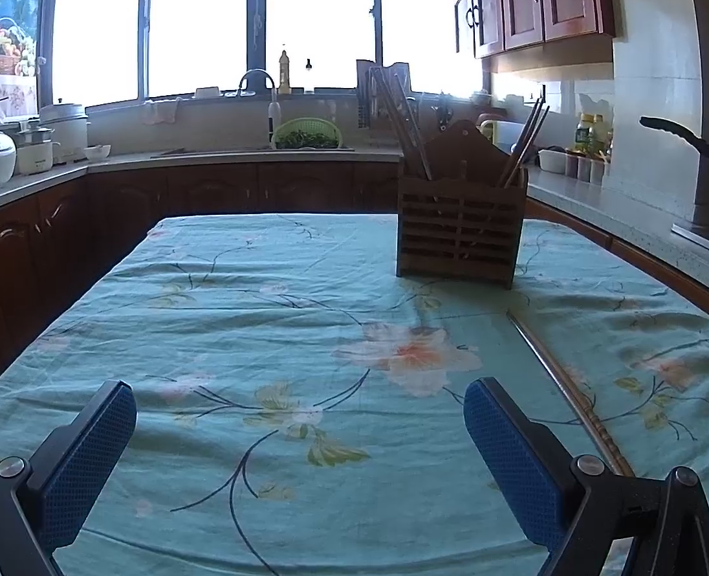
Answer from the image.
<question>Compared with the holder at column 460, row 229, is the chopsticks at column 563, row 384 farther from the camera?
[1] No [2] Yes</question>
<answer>1</answer>
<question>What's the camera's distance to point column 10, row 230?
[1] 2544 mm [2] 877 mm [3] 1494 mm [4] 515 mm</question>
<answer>2</answer>
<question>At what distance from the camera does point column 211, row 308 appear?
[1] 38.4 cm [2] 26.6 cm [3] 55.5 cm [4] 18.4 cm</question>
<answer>1</answer>
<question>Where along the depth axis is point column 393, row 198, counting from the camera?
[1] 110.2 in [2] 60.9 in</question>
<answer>2</answer>
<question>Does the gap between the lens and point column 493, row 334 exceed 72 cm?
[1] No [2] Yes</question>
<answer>1</answer>
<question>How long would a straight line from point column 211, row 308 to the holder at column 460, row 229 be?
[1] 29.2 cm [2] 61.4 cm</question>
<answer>1</answer>
